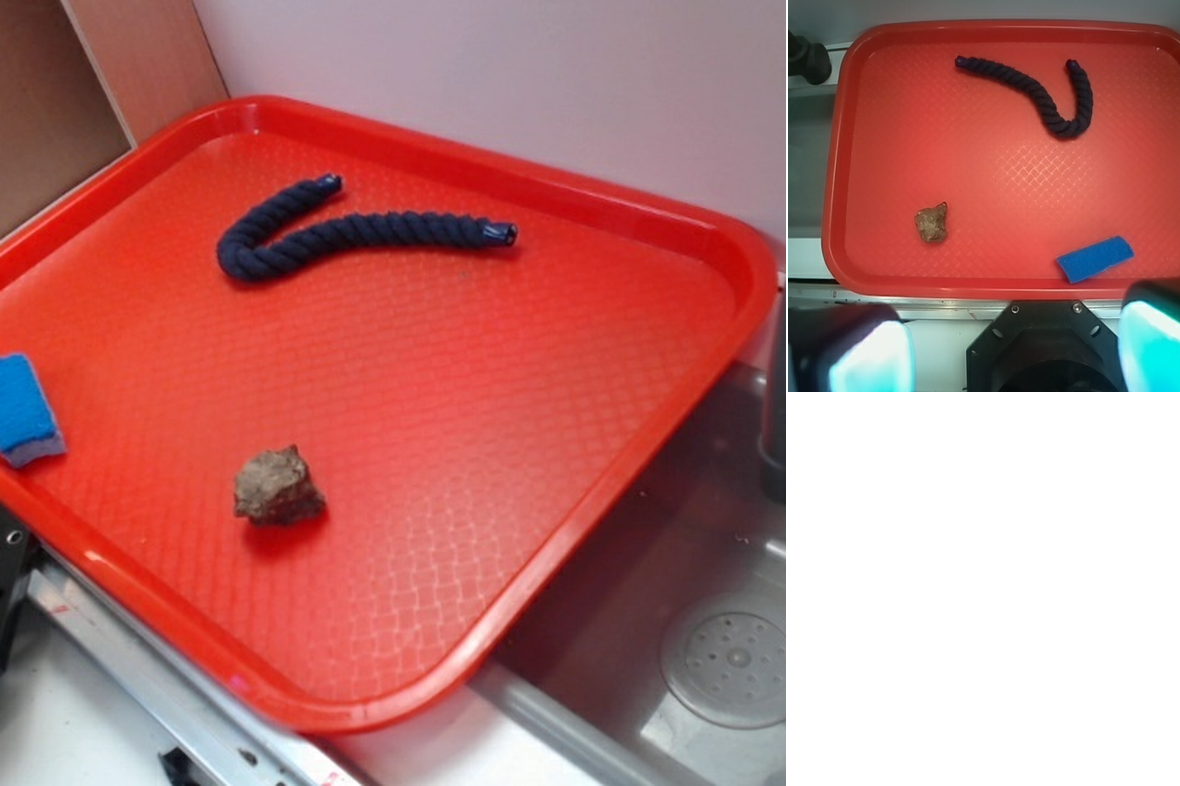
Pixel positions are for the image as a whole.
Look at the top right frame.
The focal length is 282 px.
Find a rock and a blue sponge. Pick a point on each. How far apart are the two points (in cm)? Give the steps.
Rock: at (932, 222), depth ~ 25.9 cm
Blue sponge: at (1094, 257), depth ~ 27.8 cm
Gap in the image plane ~ 15.9 cm
Depth gap = 27.8 - 25.9 = 1.9 cm
Straight-line distance = sqrt(gap in the image plane**2 + depth gap**2) = sqrt(15.9**2 + 1.9**2) = 16.0 cm
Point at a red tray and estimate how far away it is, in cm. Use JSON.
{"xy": [1016, 285], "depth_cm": 27.5}
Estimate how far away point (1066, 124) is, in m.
0.294
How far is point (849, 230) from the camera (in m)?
0.289
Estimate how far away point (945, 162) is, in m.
0.298
